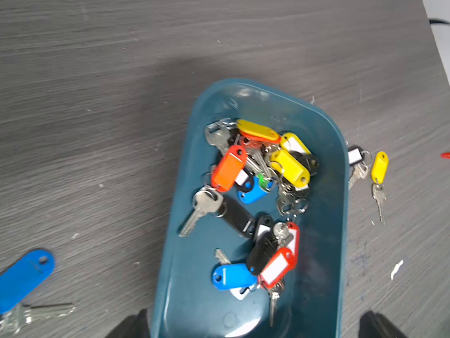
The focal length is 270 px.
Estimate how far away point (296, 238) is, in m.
0.30
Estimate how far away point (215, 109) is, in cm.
26.1
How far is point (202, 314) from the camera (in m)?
0.25
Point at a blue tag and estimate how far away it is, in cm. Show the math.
Position in the image: (32, 269)
Opposite edges: (6, 270), (27, 294)
Size in pixels = sqrt((27 - 6)^2 + (294 - 270)^2) = 32 px
Real size ≈ 2.3 cm
Distance from the camera = focal length * real size / size in pixels = 270 * 2.3 / 32 = 19.4 cm
